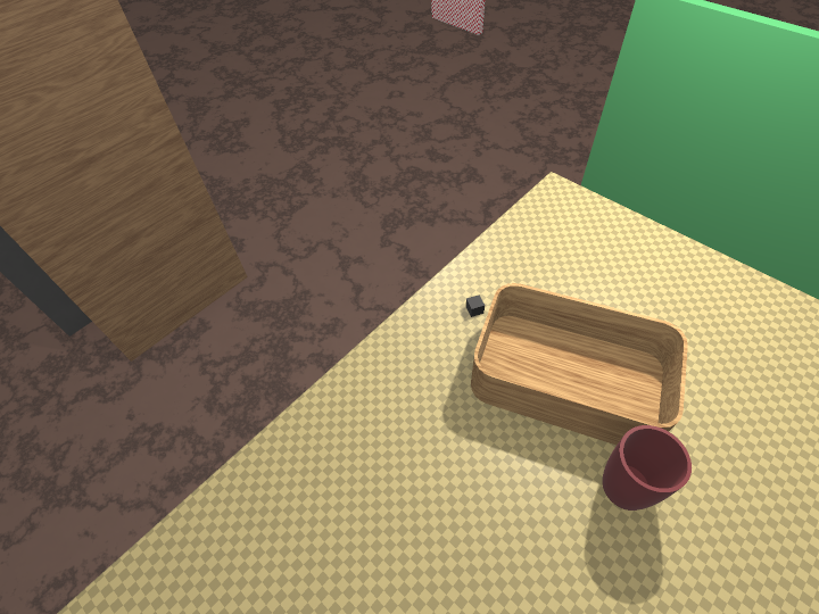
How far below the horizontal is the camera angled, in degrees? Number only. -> 54
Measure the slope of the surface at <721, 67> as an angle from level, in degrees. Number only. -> 90
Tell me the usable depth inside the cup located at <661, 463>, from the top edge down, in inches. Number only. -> 3
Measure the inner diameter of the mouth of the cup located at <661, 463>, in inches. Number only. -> 2
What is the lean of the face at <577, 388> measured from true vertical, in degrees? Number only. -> 90
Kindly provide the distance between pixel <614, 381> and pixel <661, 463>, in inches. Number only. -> 5
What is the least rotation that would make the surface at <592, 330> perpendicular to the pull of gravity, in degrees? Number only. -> 90
